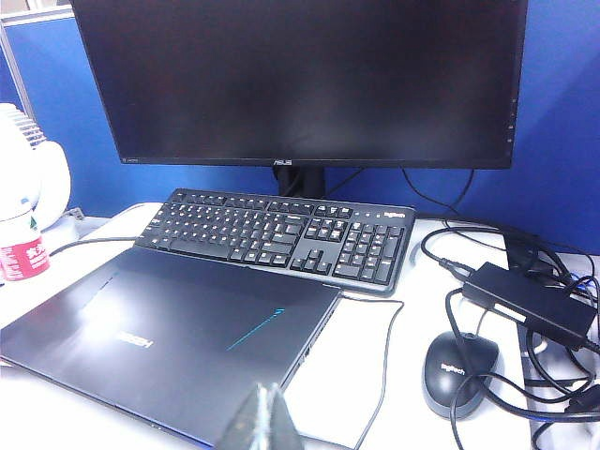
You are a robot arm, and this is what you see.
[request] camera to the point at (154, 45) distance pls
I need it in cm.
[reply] 61.8 centimetres
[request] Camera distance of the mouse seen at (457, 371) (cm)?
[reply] 37.6 centimetres
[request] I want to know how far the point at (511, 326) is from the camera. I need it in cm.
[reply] 47.3 centimetres
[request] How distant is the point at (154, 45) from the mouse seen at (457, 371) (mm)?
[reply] 575 millimetres
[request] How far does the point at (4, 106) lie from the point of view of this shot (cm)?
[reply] 76.5 centimetres
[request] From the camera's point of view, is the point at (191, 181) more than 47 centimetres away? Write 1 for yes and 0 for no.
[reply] 1
